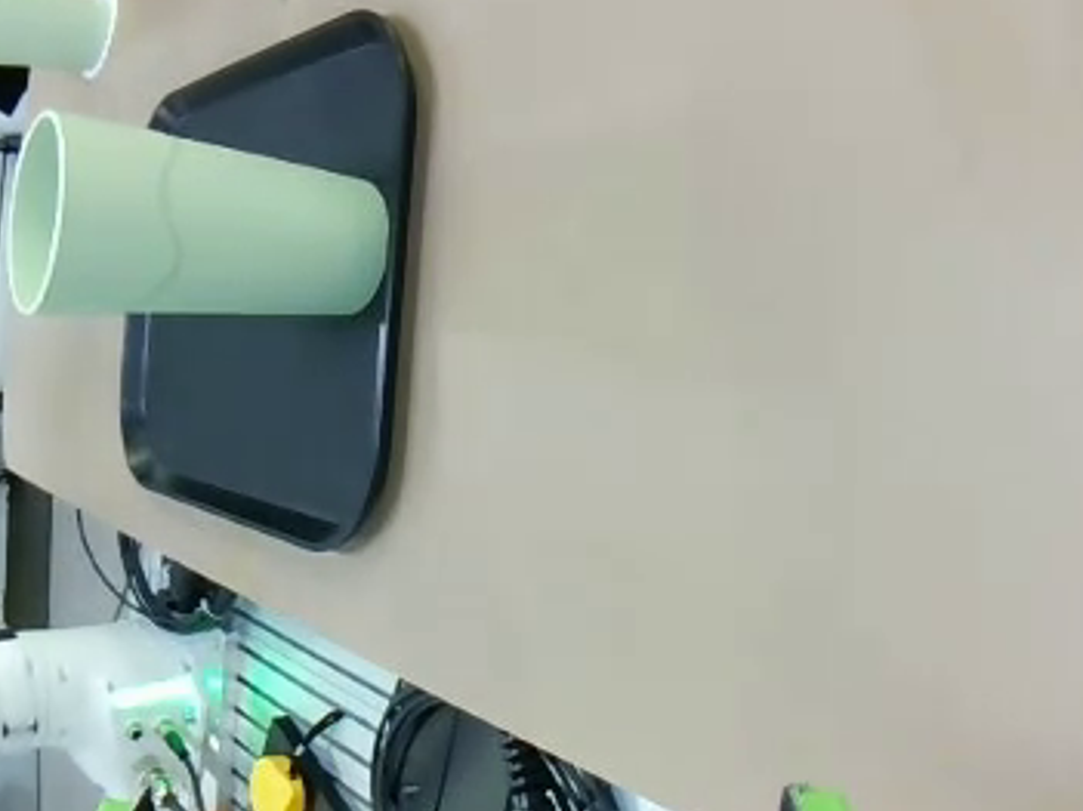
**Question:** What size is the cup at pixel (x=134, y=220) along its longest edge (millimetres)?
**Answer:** 173

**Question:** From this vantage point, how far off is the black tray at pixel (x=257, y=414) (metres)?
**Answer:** 0.614

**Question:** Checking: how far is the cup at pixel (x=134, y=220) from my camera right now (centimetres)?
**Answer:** 42.1

